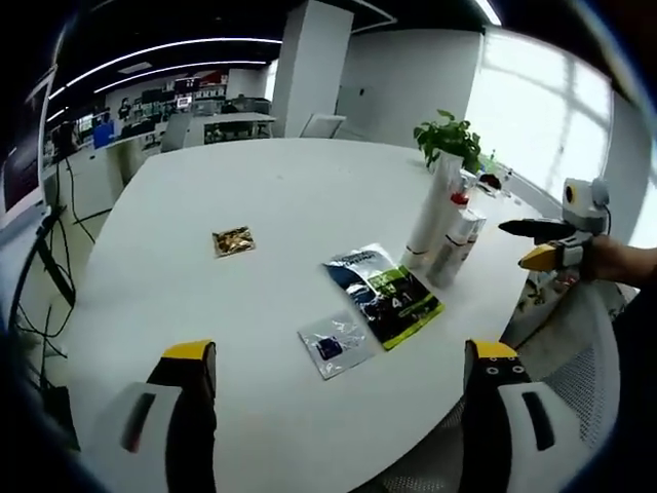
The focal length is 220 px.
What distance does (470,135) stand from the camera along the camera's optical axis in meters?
0.910

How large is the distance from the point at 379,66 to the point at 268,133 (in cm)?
203.0

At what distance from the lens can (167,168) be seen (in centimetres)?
56.1

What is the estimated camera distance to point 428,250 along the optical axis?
0.320 meters

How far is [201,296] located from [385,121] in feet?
10.792

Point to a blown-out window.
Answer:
[544,113]

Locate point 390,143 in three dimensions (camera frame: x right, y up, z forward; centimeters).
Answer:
(83.1, 149.4, 283.9)

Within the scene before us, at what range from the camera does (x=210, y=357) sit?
87 mm

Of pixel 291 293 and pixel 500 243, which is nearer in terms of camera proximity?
pixel 291 293

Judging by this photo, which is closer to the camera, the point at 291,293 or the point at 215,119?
the point at 291,293

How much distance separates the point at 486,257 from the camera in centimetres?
41.2

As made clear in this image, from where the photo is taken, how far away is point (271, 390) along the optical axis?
0.164m

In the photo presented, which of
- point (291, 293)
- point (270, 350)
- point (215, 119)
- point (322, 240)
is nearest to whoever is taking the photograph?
point (270, 350)

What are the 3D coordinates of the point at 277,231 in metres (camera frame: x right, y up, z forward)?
(-0.096, 0.025, 0.364)

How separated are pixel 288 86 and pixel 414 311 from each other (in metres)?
2.996

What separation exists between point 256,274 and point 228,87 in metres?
6.216

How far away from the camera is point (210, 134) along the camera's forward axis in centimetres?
279.9

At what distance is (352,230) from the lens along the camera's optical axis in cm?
40.3

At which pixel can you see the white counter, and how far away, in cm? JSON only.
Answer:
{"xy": [287, 206], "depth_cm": 44.0}
